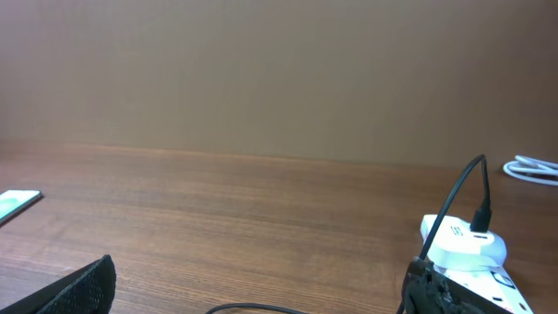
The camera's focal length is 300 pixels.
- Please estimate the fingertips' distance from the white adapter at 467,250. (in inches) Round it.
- 12 inches
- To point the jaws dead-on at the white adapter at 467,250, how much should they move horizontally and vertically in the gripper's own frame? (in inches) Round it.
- right by 8 inches / down by 5 inches
